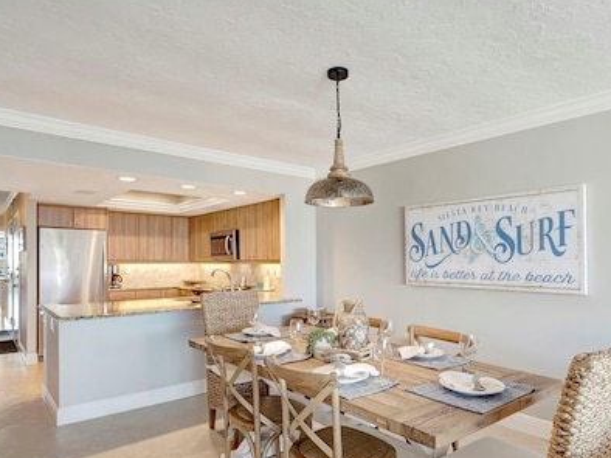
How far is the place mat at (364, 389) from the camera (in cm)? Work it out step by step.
Endpoints: (339, 393), (396, 380)
Actual size ≈ 27.3 cm
Size in pixels = sqrt((396 - 339)^2 + (393 - 380)^2) = 58 px
Focal length ≈ 420 px
Distance = focal length * actual size / size in pixels = 420 * 27.3 / 58 = 197.7 cm
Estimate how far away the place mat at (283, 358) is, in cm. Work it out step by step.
Endpoints: (255, 358), (309, 355)
Actual size ≈ 31.4 cm
Size in pixels = sqrt((309 - 255)^2 + (358 - 355)^2) = 54 px
Distance = focal length * actual size / size in pixels = 420 * 31.4 / 54 = 244.2 cm
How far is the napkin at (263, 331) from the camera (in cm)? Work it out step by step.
Endpoints: (241, 330), (280, 331)
Actual size ≈ 29.0 cm
Size in pixels = sqrt((280 - 241)^2 + (331 - 330)^2) = 39 px
Distance = focal length * actual size / size in pixels = 420 * 29.0 / 39 = 312.3 cm
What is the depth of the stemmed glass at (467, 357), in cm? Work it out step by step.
Endpoints: (464, 333), (474, 390)
Actual size ≈ 29.0 cm
Size in pixels = sqrt((474 - 464)^2 + (390 - 333)^2) = 58 px
Distance = focal length * actual size / size in pixels = 420 * 29.0 / 58 = 210.0 cm
